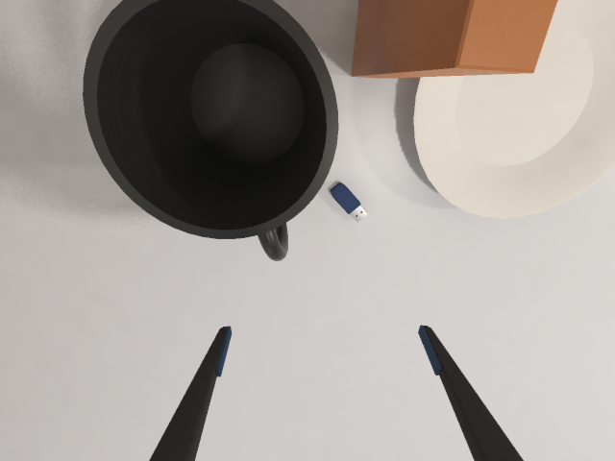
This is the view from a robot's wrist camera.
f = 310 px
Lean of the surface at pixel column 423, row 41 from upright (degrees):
0
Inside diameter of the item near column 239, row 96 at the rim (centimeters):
9.0
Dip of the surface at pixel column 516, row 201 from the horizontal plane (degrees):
29
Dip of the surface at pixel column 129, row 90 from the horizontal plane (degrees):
89
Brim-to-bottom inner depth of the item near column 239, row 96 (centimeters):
11.1
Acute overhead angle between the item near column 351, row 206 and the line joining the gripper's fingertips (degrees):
48
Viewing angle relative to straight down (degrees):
26
